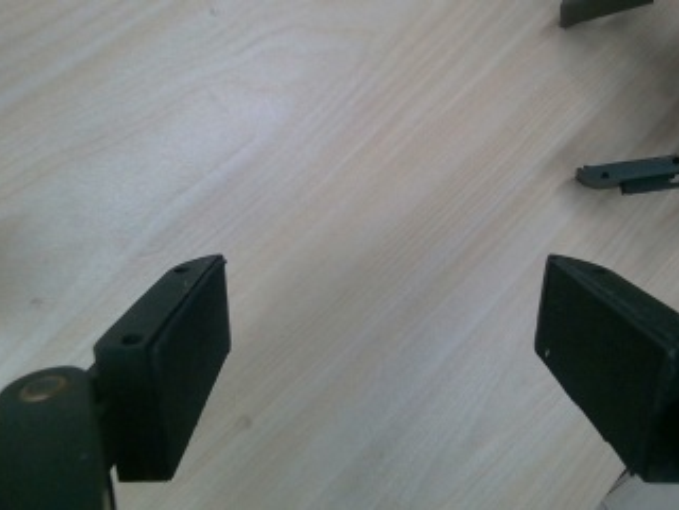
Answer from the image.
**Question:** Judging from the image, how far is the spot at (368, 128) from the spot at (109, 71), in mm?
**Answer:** 103 millimeters

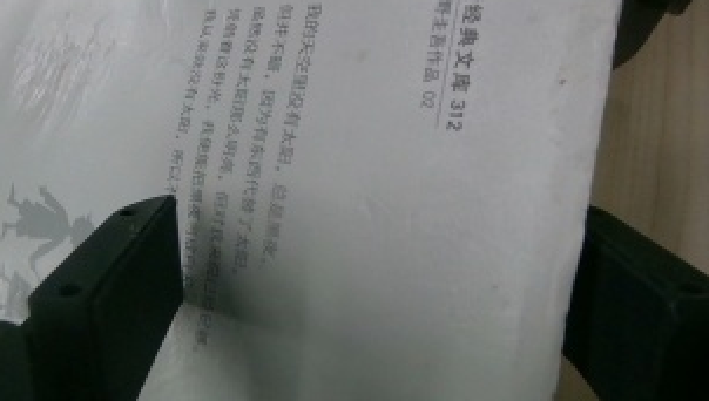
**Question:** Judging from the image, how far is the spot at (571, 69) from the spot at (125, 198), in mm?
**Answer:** 83 millimeters

